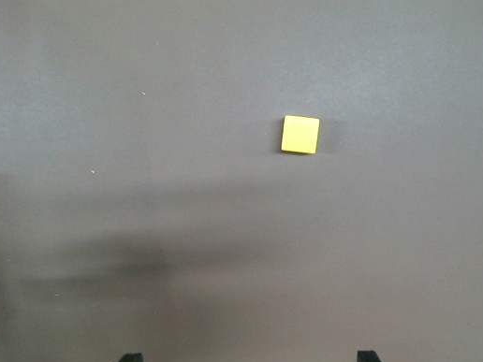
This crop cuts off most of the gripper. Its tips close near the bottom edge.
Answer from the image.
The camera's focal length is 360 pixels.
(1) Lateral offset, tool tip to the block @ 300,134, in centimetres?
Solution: Right by 5.2 centimetres
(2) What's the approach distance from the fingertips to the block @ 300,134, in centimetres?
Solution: 38.1 centimetres
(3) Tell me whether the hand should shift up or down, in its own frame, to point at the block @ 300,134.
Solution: Up
